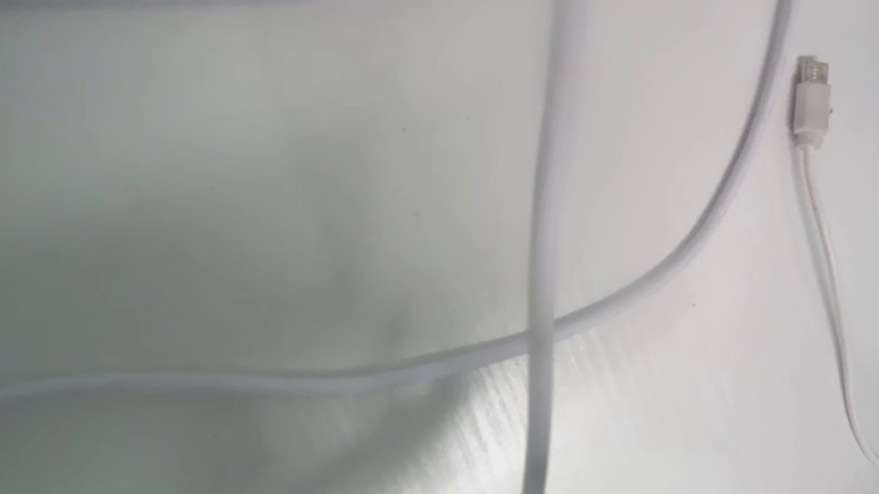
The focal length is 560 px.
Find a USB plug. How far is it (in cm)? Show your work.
Position in the image: (812, 109)
Edges: (808, 146), (816, 59)
Size in pixels = √((816 − 808)² + (146 − 59)²) = 87 px
True size ≈ 2.6 cm
Depth = focal length × true size / size in pixels = 560 × 2.6 / 87 = 16.7 cm
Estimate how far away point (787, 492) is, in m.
0.18
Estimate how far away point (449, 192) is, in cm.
13.3
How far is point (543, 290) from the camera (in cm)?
14.4
